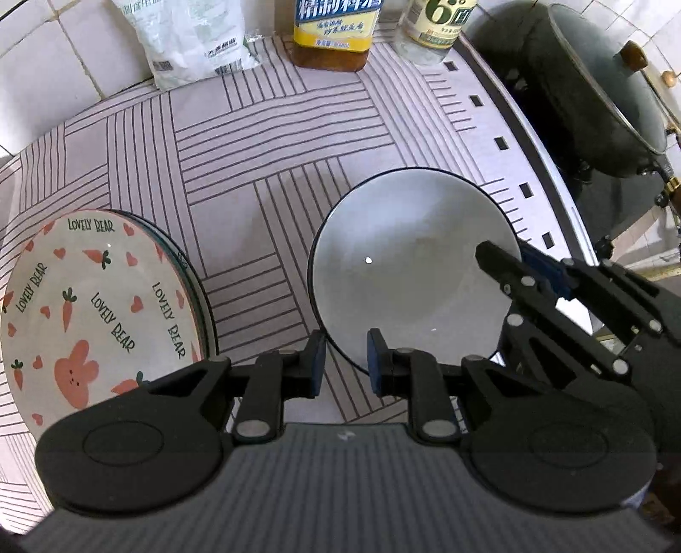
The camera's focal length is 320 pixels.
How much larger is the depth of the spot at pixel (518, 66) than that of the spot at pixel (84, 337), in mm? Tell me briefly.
The gap is 169 mm.
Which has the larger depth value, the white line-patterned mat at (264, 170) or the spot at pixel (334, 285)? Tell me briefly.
The more distant is the white line-patterned mat at (264, 170).
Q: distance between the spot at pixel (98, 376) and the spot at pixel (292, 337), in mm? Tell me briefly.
~154 mm
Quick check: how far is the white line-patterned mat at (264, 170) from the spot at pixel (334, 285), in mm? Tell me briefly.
Straight line: 129 mm.
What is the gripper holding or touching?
The second jaw-like gripper on the right seems to touch the white bowl's rim.
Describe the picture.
A black gripper is over a line-patterned surface with a white dark-rimmed bowl, a stack of plates topped by one with a rabbit and carrot design, a bag and bottles at the back, and a dark pot on the right.
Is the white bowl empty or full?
The white bowl looks empty.
